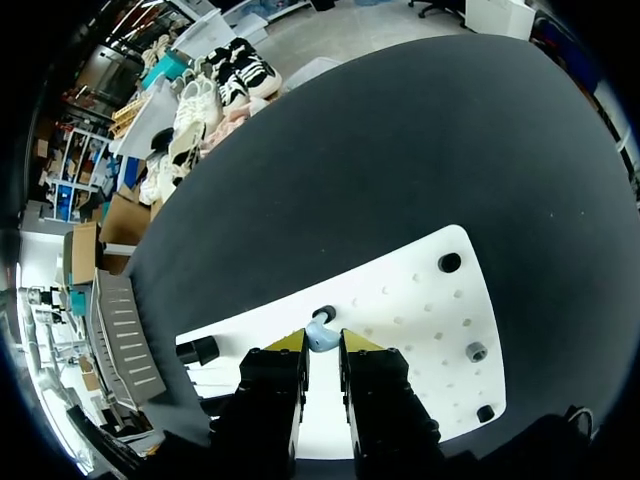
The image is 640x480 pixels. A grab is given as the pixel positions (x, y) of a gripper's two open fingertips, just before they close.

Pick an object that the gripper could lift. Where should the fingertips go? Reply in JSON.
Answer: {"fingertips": [[198, 326], [215, 371]]}

